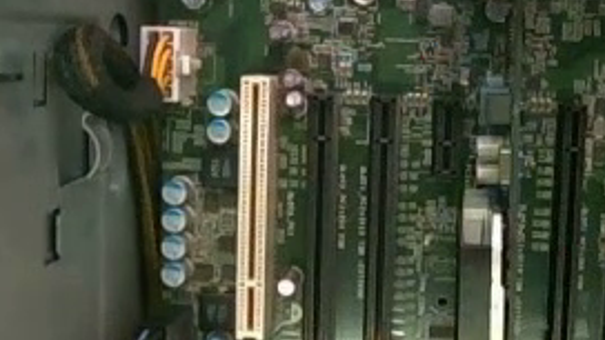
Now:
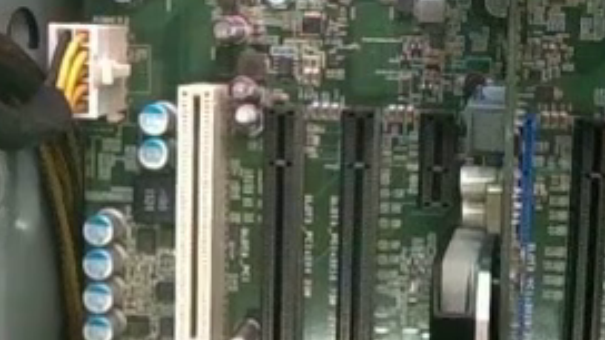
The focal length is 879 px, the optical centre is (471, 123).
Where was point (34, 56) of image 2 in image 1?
[128, 52]
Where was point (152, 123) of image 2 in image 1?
[218, 106]
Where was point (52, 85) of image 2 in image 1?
[147, 75]
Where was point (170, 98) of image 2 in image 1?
[232, 87]
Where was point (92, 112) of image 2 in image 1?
[174, 97]
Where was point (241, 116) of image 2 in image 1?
[289, 101]
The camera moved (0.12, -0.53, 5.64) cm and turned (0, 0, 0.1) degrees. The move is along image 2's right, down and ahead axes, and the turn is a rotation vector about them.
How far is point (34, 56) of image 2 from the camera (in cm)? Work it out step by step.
In image 1: (128, 52)
Lens distortion: small
Corrected for the turn = (128, 52) rotated by (0, 0, -0.1) degrees = (128, 53)
Disparity in x = 128 - 34 = 94 px
Pixels from centre = 128 - 471 = -343 px
Depth = (focal length * move right - pixels from centre * move ahead) / disparity = (879 * 0.12 - (-343) * 5.64) / 94 = (105.48 - (-1934.52)) / 94 = 2040 / 94 = 21.7 cm
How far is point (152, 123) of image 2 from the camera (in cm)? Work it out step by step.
In image 1: (218, 106)
Lens distortion: small
Corrected for the turn = (218, 106) rotated by (0, 0, -0.1) degrees = (218, 106)
Disparity in x = 218 - 152 = 66 px
Pixels from centre = 218 - 471 = -253 px
Depth = (focal length * move right - pixels from centre * move ahead) / disparity = (879 * 0.12 - (-253) * 5.64) / 66 = (105.48 - (-1426.92)) / 66 = 1532.4 / 66 = 23.2 cm
